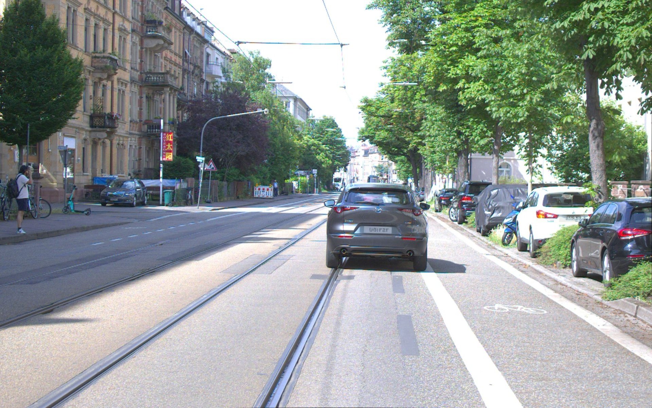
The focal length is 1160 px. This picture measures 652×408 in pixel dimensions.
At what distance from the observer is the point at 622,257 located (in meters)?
17.5

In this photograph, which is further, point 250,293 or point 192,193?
point 192,193

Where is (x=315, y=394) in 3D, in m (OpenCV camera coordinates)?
(-0.06, 1.38, 8.31)

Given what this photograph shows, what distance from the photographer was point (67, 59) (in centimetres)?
4793

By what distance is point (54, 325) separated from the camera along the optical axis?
1176cm

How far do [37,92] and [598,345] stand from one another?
128 feet

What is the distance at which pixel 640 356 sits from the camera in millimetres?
10876

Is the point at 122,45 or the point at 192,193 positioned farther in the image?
the point at 122,45

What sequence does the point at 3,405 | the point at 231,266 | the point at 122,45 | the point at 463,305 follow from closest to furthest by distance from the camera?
the point at 3,405, the point at 463,305, the point at 231,266, the point at 122,45

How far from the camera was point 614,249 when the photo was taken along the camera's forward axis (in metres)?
18.4

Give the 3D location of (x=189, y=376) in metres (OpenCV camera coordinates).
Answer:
(-1.03, 1.35, 8.98)

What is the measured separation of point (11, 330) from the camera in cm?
1139

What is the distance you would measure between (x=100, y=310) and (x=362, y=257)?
7.88m

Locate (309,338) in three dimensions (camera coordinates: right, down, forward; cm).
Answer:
(-14, 137, 1156)

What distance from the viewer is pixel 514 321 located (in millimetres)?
13326

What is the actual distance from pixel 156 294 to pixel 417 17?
1502 inches

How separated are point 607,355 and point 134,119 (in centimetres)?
7081

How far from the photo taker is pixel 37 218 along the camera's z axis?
123 ft

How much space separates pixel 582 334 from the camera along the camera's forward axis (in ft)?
40.7

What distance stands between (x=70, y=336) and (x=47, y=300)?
129 inches

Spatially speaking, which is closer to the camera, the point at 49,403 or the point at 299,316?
the point at 49,403

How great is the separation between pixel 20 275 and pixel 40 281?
1092 mm

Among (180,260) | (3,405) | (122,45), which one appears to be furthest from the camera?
(122,45)
